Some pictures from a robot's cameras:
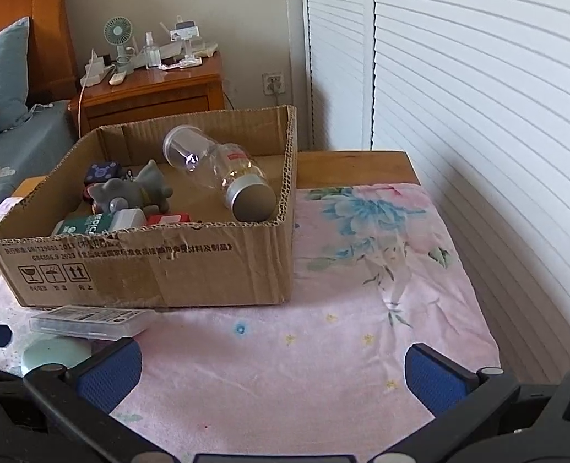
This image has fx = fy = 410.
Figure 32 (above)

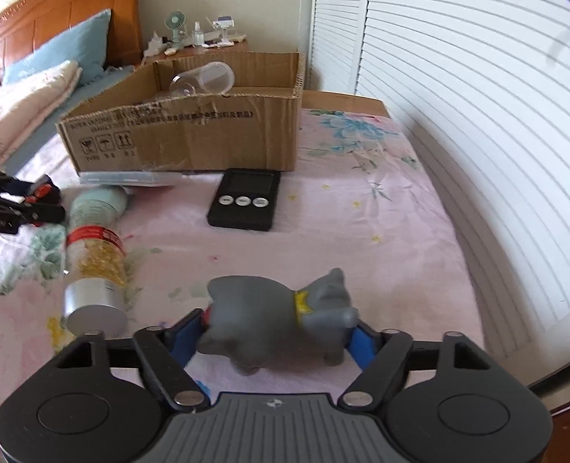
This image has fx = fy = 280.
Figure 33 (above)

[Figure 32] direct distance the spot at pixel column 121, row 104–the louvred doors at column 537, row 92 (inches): 43.2
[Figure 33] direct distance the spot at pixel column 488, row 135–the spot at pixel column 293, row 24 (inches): 52.8
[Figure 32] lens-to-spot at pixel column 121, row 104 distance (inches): 43.9
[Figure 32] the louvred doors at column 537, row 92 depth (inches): 13.3
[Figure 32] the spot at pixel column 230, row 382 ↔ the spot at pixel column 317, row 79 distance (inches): 52.0
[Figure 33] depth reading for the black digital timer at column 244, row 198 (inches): 9.0
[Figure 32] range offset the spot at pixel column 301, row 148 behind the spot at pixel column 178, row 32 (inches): 21.5
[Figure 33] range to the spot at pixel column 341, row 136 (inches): 12.8
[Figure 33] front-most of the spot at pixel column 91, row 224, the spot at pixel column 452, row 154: spot at pixel column 91, row 224
